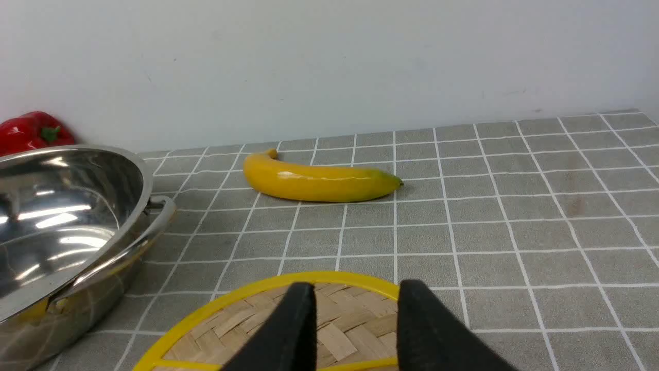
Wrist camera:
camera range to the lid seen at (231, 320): 30cm
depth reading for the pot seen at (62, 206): 47cm
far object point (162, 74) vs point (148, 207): point (162, 74)
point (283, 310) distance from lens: 10cm
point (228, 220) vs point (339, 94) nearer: point (228, 220)
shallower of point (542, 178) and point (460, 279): point (460, 279)
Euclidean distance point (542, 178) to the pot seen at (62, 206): 46cm
